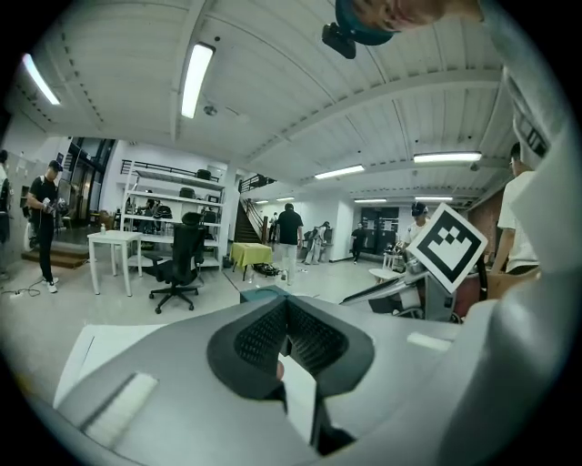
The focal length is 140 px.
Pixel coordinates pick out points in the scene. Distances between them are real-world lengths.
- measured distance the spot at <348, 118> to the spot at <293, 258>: 8.8 feet
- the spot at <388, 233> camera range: 16.7 feet
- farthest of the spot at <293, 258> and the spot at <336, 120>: the spot at <293, 258>
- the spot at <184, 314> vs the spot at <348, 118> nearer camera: the spot at <184, 314>
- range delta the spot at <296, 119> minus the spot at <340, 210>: -9.7 feet
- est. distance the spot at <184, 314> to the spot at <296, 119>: 10.6 feet
